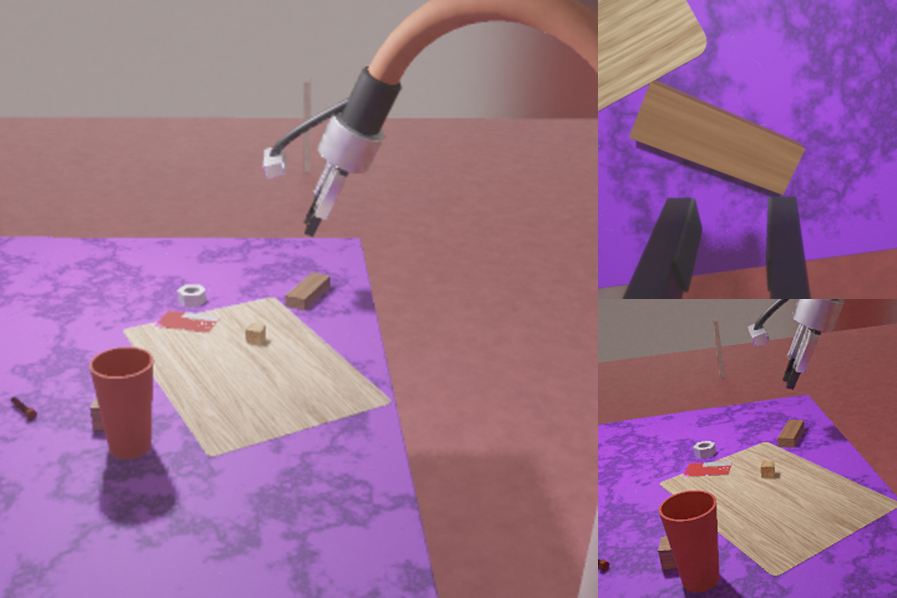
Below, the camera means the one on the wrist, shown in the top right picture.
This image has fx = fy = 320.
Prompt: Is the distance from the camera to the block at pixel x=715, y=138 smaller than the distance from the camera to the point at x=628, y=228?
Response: yes

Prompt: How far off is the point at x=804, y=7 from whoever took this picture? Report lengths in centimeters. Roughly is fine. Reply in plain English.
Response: In camera coordinates, the point at x=804, y=7 has a depth of 20 centimeters.

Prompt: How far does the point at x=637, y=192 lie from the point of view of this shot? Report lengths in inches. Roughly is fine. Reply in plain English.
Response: The range from the camera to the point at x=637, y=192 is 9 inches.

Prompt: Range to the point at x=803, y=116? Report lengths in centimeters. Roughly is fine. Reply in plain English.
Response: The point at x=803, y=116 appears at a camera distance of 22 centimeters.

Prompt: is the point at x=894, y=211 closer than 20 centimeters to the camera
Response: no

